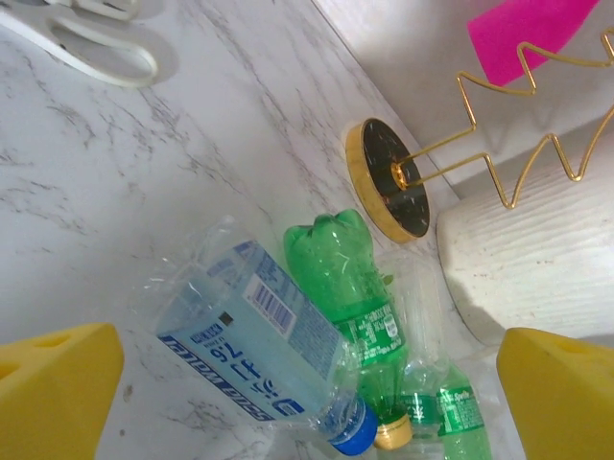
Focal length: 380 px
[request] To bring the blue cap located at <357, 438> toward the blue-labelled bottle located at <231, 313>, should the gripper drag it rightward in the image?
[reply] No
[request] To approach the blue cap located at <357, 438> from the side facing the blue-labelled bottle located at <231, 313>, do I come in from the right or left, in the camera view?
[reply] Left
[request] Starting a slow upward pan at the bottom of the picture, which would a viewer see before the other: the blue cap located at <357, 438> or the blue-labelled bottle located at <231, 313>?
[reply] The blue cap
